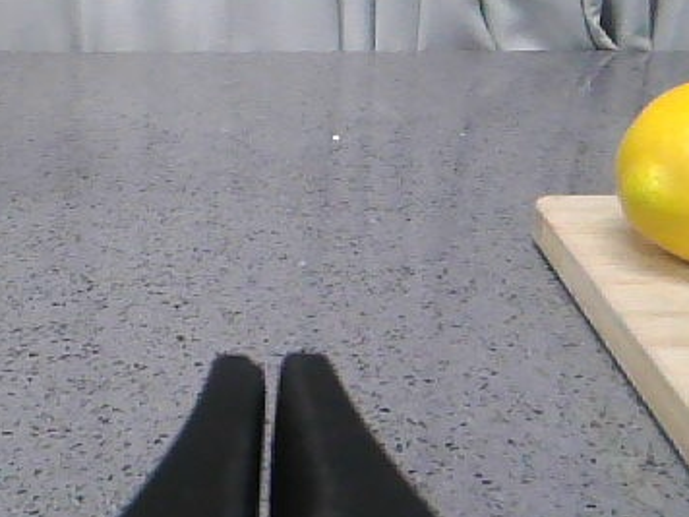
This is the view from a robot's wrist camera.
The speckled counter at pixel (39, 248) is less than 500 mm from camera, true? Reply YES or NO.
YES
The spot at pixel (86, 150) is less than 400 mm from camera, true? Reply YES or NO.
NO
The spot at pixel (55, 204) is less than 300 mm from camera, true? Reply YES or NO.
NO
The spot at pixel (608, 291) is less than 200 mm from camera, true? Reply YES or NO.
NO
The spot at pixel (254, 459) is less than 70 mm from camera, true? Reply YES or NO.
NO
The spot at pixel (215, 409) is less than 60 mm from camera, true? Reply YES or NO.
NO
